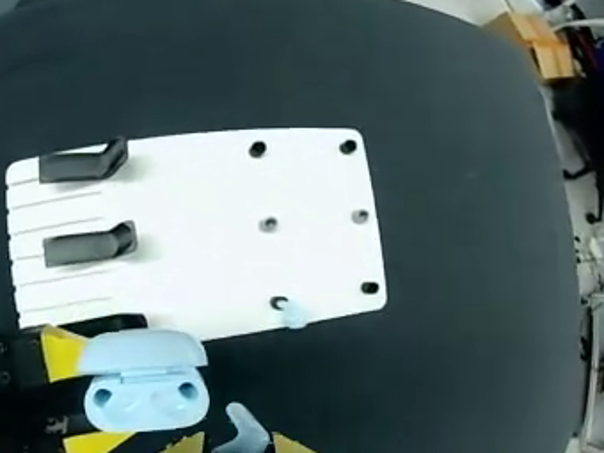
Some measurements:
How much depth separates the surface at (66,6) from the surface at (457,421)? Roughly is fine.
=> 9 cm
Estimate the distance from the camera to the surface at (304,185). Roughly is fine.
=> 30 cm
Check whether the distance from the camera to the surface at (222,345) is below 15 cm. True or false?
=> False
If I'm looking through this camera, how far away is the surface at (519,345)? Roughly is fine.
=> 40 cm
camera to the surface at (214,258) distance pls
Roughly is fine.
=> 27 cm
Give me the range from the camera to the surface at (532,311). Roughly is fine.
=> 41 cm
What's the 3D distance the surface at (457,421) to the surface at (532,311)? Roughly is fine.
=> 17 cm
